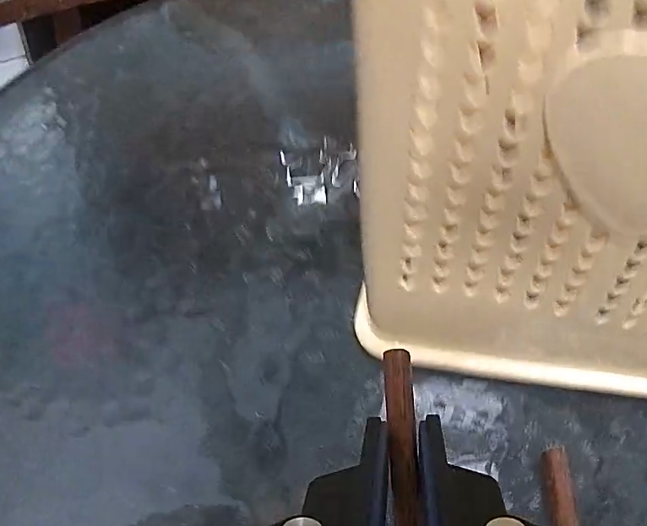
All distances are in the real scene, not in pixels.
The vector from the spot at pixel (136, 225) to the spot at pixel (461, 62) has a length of 17.8 cm.
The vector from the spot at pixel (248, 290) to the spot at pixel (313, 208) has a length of 5.0 cm.
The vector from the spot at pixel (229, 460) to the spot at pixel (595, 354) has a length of 12.2 cm.
